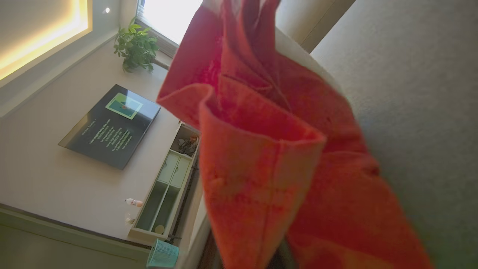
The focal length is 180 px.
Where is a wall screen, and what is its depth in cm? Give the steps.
Position in the image: (111, 124)
Edge pixels: (88, 112), (139, 143)
Size in pixels = sqrt((139 - 88)^2 + (143 - 112)^2) = 60 px
Real size ≈ 75.4 cm
Distance from the camera = focal length * real size / size in pixels = 180 * 75.4 / 60 = 226.2 cm
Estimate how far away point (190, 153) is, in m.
2.351
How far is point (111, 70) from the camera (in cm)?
281.3
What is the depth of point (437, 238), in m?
0.093
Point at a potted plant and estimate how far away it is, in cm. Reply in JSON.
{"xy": [136, 47], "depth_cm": 294.3}
